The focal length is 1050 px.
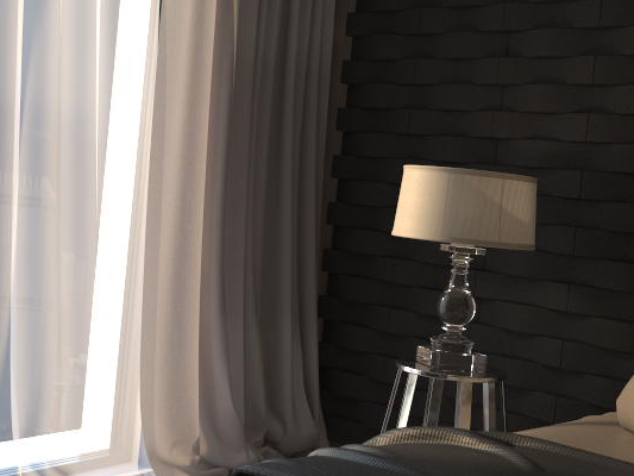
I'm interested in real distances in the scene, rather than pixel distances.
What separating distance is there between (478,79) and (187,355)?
150 centimetres

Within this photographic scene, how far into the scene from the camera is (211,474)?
3.93 m

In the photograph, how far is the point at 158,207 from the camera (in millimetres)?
3792

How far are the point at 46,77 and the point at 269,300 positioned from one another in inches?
53.6

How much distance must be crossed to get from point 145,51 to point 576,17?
1521mm

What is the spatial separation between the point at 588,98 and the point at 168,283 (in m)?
1.65

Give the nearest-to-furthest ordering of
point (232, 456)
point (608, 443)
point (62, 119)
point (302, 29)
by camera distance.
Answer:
point (608, 443) → point (62, 119) → point (232, 456) → point (302, 29)

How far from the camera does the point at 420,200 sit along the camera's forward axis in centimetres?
322

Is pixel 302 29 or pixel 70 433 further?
pixel 302 29

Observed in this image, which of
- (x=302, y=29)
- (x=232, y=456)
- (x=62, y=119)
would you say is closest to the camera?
(x=62, y=119)

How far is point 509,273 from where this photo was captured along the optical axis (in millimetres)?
3796

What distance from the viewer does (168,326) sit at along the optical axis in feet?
12.7

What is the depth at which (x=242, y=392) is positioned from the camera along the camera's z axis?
409 centimetres

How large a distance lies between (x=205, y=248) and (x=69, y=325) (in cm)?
63

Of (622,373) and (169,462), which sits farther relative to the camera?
(169,462)

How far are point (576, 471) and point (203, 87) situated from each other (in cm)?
231

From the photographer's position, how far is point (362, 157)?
14.3 ft

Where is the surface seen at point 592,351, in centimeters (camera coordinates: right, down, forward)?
(95, 39, 357)

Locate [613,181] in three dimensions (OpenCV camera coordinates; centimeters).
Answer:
(101, -19, 354)

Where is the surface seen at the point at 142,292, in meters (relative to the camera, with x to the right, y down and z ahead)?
(-0.63, 0.20, 3.81)

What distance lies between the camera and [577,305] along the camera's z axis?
3.60 meters

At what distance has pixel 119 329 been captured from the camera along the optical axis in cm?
375

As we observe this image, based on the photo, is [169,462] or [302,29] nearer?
[169,462]
